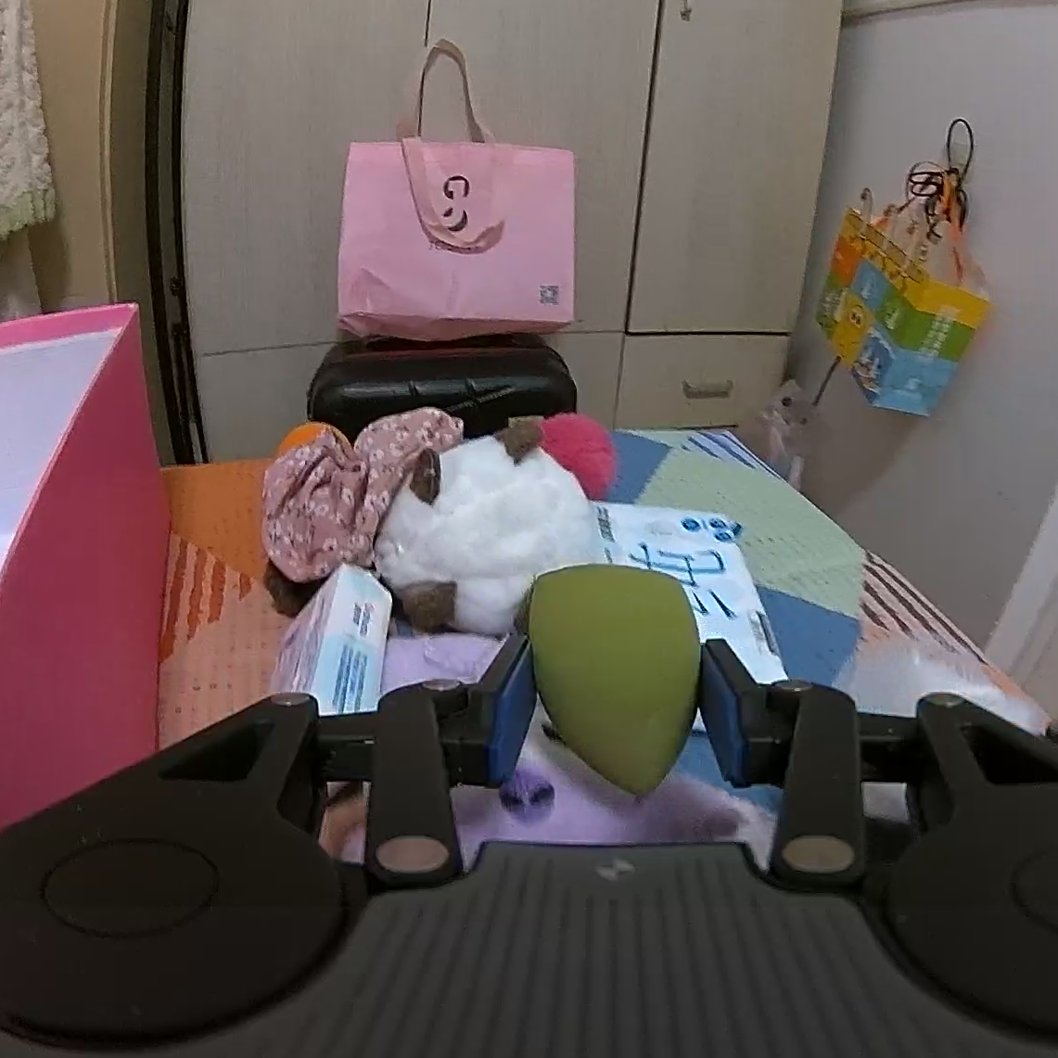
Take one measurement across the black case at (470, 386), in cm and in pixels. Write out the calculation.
Actual size ~ 34.3 cm
Edges: (308, 392), (575, 383)
Size in the image = sqrt((575 - 308)**2 + (392 - 383)**2) = 267 px
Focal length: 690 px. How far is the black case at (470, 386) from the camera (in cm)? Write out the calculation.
Depth = focal length * actual size / size in the image = 690 * 34.3 / 267 = 88.6 cm
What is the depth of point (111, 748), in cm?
13.7
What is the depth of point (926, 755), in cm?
8.3
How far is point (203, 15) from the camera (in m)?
0.64
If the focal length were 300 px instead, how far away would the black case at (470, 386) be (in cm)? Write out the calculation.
Depth = focal length * actual size / size in the image = 300 * 34.3 / 267 = 38.5 cm
